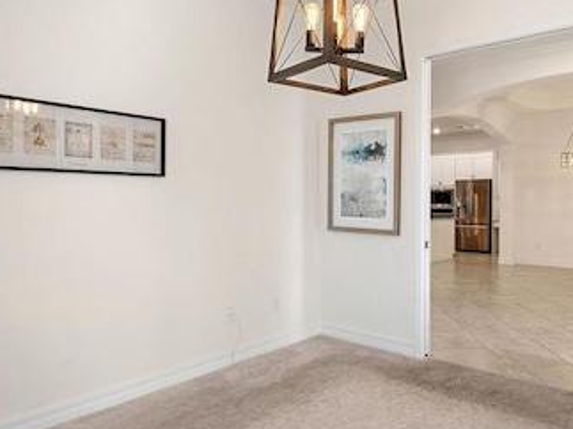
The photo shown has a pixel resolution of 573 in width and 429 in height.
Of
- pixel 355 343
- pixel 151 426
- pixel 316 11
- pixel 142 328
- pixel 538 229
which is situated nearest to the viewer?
pixel 316 11

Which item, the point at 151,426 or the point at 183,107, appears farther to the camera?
the point at 183,107

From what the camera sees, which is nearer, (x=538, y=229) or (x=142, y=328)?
(x=142, y=328)

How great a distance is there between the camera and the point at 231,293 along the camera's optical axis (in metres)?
3.85

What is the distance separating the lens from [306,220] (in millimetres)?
4400

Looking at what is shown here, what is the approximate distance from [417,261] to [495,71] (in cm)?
271

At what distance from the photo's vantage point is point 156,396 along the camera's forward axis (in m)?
3.31

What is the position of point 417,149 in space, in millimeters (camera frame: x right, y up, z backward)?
(1115, 546, -3602)

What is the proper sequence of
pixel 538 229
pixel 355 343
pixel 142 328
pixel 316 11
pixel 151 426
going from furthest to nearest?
pixel 538 229, pixel 355 343, pixel 142 328, pixel 151 426, pixel 316 11

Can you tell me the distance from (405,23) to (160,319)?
3.03m

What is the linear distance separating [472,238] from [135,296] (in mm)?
9153

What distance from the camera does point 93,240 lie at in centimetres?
316

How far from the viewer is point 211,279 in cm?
373

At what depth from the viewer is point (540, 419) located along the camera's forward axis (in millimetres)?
2462

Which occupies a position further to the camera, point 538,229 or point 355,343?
point 538,229

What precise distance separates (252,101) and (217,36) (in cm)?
58

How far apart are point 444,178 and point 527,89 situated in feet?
11.7

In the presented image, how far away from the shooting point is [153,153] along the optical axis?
3395 millimetres

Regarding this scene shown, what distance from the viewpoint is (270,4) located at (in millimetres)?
3981

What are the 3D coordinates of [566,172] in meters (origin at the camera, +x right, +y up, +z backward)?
(5.53, 0.82, -7.90)

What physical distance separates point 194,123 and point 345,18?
217 centimetres

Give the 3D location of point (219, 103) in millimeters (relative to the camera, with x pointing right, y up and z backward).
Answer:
(-492, 890, -3738)

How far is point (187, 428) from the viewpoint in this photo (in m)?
2.80
